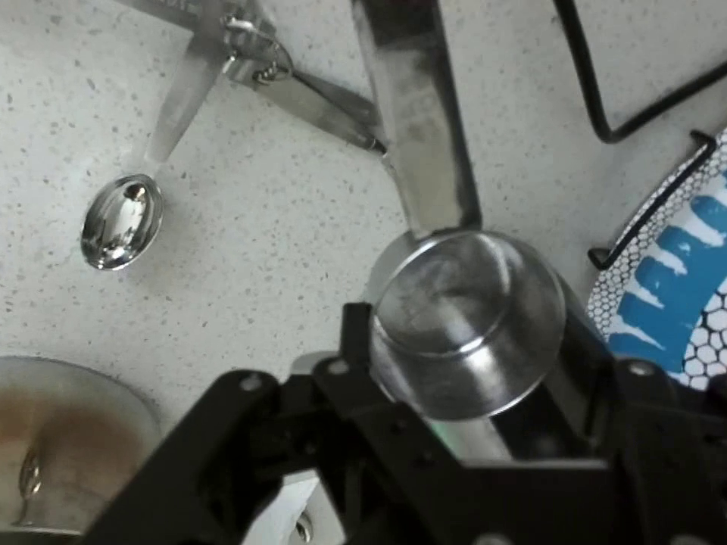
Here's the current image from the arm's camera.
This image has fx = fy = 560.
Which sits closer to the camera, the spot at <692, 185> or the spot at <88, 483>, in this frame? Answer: Pretty sure it's the spot at <88, 483>.
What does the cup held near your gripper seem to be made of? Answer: Shiny metal, likely stainless steel.
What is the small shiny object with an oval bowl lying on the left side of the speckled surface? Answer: It is a measuring spoon.
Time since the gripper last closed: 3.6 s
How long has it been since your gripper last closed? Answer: It has been 3.6 seconds since my gripper last closed.
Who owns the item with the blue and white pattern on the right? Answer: I can't tell from the photo.
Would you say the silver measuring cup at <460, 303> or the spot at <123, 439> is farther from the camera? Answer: Looks like the spot at <123, 439>.
